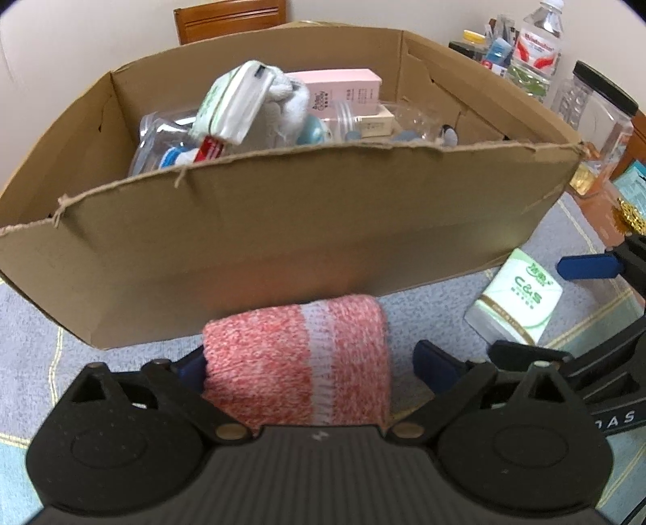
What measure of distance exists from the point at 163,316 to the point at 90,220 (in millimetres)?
67

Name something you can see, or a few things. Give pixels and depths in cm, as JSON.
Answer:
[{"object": "pink knitted roll", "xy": [296, 359], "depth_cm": 11.9}, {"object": "cardboard box", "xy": [282, 225], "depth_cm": 9.3}]

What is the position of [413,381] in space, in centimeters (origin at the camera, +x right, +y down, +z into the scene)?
(4.8, 5.6, 14.2)

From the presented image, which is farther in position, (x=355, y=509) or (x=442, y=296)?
(x=442, y=296)

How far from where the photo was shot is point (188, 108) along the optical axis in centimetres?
23.4

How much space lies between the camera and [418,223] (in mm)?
109

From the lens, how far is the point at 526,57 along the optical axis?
0.236 meters

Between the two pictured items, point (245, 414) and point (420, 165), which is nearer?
point (420, 165)

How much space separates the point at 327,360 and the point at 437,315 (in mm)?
79

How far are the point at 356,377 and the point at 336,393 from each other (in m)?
0.011

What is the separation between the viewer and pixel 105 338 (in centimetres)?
13.4

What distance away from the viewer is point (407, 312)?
16.5cm

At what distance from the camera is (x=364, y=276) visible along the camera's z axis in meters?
0.139

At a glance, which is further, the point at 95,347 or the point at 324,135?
the point at 324,135

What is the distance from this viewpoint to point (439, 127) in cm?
22.9

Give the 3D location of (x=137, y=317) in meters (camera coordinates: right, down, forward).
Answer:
(-0.085, 0.021, 0.121)

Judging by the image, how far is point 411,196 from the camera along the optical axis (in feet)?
0.314

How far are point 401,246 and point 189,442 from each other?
103 mm
